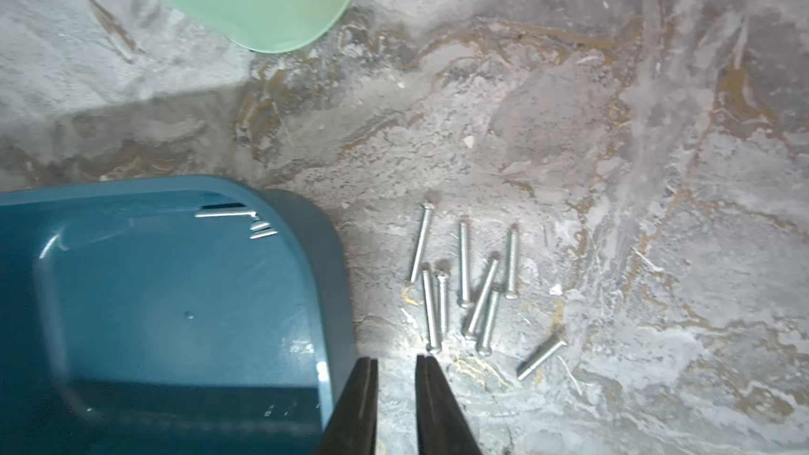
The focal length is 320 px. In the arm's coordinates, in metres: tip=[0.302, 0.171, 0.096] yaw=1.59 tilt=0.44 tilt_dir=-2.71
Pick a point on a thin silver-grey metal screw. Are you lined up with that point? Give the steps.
Thin silver-grey metal screw: pixel (555, 342)
Spot straight below the gripper: (430, 280)
Gap right in the image ≈ 0.066 m
Gap up in the image ≈ -0.028 m
Image right, in the arm's axes = (cos(yaw), sin(yaw)) = (cos(1.59), sin(1.59)) = (-0.019, 1.000)
Image up, in the arm's axes = (-sin(yaw), cos(yaw)) = (-1.000, -0.019)
Move = gap right · image right + gap up · image up = 0.066 · (-0.019, 1.000) + (-0.028) · (-1.000, -0.019) = (0.027, 0.067) m
Target = tip + move = (0.302, 0.171) + (0.027, 0.067) = (0.329, 0.238) m
Distance to move = √(0.027² + 0.067²) = 0.072 m
Lined up (within 0.02 m)? 0.072 ≥ 0.02, so no
